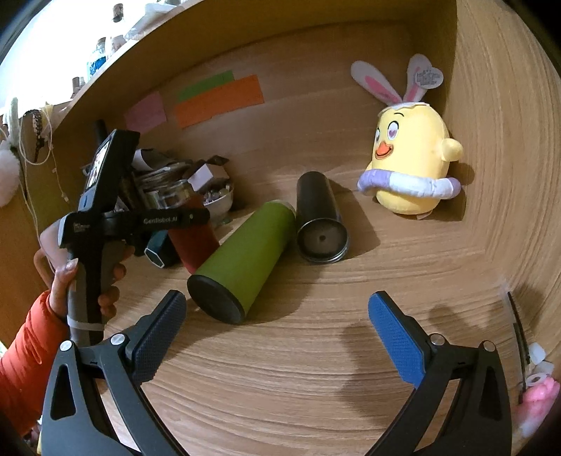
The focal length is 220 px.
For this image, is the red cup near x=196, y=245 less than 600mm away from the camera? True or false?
true

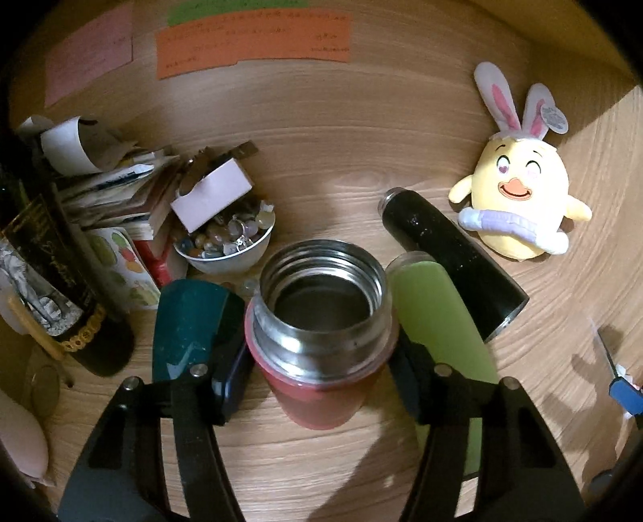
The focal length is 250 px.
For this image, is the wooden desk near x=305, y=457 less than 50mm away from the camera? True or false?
false

